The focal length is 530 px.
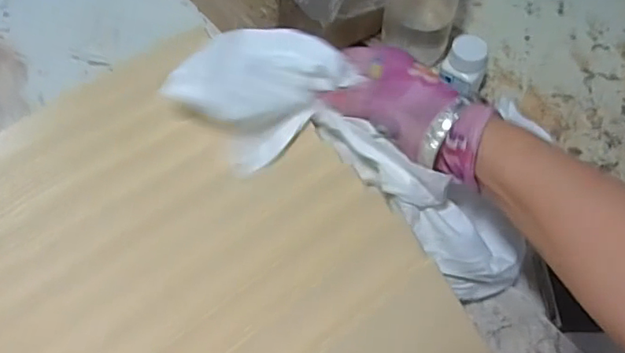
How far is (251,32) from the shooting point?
38.0cm

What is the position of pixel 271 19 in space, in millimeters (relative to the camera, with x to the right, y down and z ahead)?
(-40, -153, 518)

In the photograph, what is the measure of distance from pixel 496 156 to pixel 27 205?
309 millimetres

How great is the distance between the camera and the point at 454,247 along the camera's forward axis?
392 mm

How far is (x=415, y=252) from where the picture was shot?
34.9 centimetres

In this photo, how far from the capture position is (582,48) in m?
0.631

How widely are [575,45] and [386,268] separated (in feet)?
1.461

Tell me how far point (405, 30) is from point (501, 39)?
0.447 ft

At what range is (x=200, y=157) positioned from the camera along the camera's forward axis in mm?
384

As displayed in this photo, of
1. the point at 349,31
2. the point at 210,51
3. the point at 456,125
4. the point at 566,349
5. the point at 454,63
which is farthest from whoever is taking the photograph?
the point at 349,31

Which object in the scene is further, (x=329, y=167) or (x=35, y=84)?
(x=35, y=84)

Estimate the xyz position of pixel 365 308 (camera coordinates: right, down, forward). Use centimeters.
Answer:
(3.4, 8.5, 34.1)

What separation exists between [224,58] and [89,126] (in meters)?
0.118

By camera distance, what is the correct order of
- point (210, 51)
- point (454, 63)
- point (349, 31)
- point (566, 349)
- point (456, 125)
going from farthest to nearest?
point (349, 31), point (454, 63), point (566, 349), point (210, 51), point (456, 125)

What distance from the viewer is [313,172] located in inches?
14.90

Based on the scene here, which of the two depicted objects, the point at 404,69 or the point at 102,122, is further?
the point at 102,122

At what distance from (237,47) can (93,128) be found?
126 millimetres

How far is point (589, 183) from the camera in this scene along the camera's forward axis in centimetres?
28.5

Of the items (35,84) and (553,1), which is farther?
(553,1)

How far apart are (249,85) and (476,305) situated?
263 mm

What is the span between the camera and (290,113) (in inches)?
14.90

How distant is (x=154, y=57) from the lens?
1.480ft

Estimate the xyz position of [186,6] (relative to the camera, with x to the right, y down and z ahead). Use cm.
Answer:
(-15.2, -20.5, 64.3)
